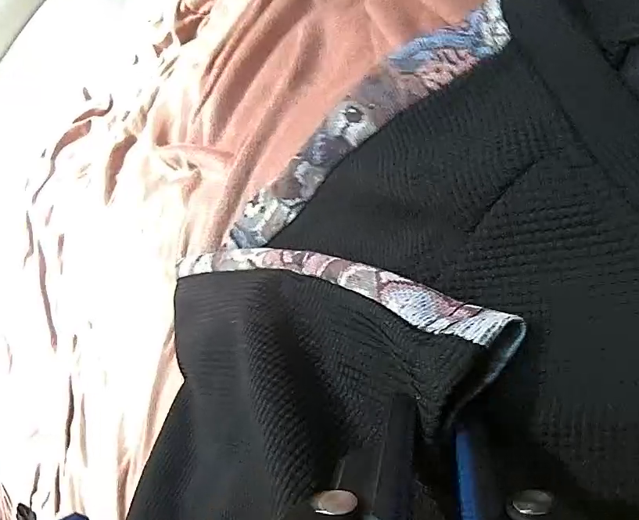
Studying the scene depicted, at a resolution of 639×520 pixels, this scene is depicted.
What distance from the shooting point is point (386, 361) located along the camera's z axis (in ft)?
0.41

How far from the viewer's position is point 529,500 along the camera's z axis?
0.07m

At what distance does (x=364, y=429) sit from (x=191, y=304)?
0.10 metres

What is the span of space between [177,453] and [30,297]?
0.51 m

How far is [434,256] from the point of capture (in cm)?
12.9

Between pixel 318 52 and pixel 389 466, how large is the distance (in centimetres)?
20.8

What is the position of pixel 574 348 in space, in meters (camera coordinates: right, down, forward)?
(0.056, 0.020, 0.095)

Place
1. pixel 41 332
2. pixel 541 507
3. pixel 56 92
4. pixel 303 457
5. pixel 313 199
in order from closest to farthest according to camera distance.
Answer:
pixel 541 507 < pixel 303 457 < pixel 313 199 < pixel 41 332 < pixel 56 92

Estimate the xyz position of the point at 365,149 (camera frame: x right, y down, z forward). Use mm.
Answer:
(15, -37, 161)

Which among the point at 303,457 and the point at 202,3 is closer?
the point at 303,457

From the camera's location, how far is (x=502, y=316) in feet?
0.35

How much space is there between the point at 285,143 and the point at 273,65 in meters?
0.06

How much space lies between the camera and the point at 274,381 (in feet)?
0.46

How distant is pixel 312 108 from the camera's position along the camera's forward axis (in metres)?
0.23

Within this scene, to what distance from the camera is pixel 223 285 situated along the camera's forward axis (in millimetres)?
181

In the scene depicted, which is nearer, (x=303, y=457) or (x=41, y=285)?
(x=303, y=457)

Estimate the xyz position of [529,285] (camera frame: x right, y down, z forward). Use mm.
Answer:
(49, 6, 106)

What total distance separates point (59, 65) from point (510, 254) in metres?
1.30

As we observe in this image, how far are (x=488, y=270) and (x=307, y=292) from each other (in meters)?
0.06

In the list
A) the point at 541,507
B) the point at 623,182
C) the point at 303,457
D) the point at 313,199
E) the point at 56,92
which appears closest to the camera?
the point at 541,507

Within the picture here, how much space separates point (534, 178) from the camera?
10.9 centimetres

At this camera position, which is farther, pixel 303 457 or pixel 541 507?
pixel 303 457

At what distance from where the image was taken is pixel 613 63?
0.323 feet
